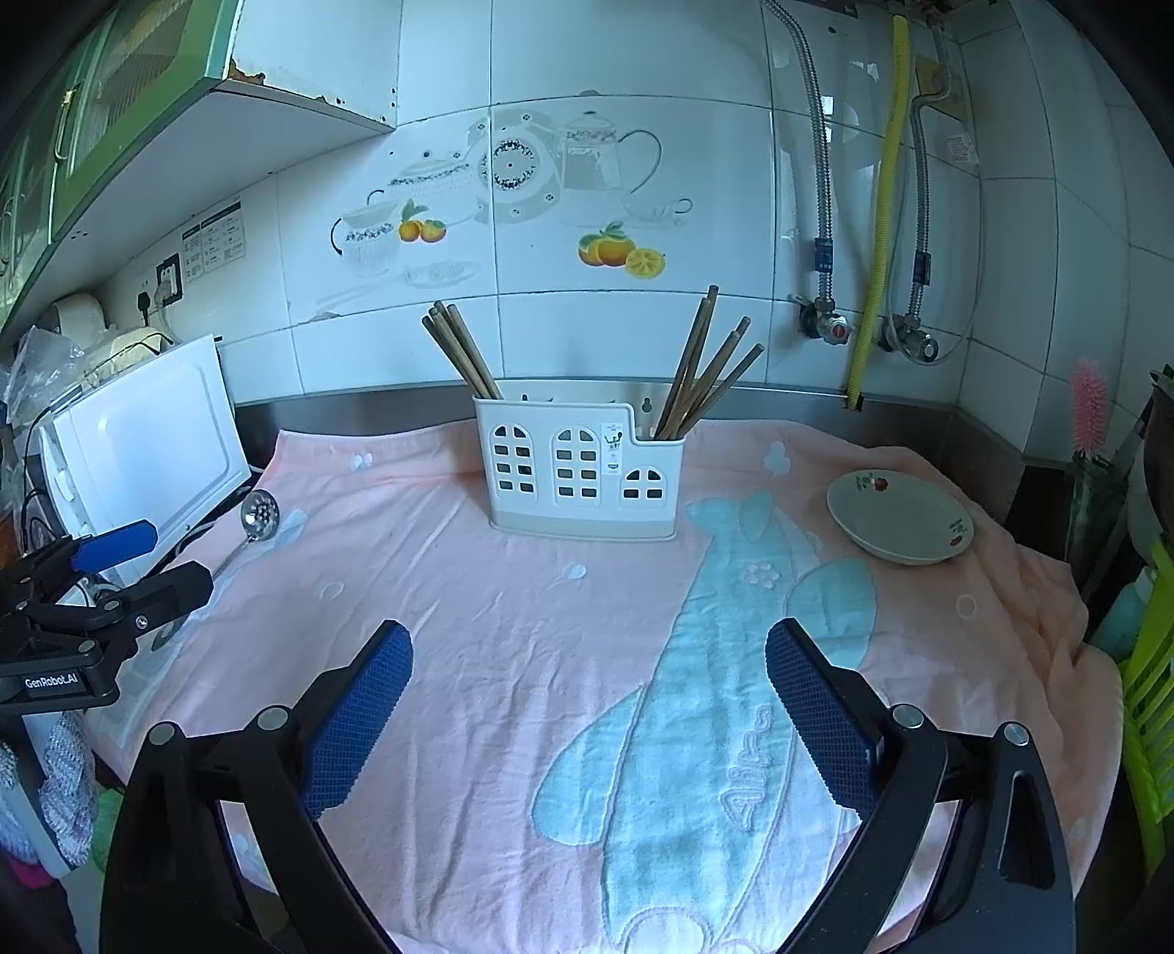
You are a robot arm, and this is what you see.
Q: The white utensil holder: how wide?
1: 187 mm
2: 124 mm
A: 1
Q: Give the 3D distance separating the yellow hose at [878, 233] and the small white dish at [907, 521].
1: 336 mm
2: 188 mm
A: 1
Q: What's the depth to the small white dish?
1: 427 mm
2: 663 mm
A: 1
